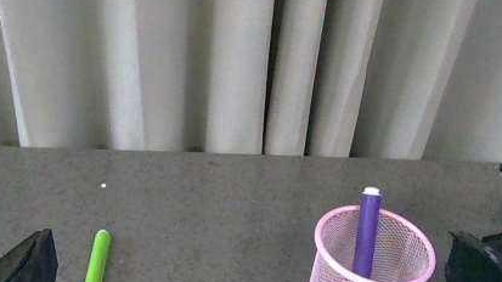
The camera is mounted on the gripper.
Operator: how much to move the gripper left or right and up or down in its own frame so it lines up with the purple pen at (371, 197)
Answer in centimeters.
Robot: The sideways and vertical offset from the gripper's axis to the purple pen at (371, 197) is 13.0 cm to the right and 16.3 cm down.
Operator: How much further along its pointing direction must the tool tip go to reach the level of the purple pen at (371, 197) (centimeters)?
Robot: 24.7 cm forward.
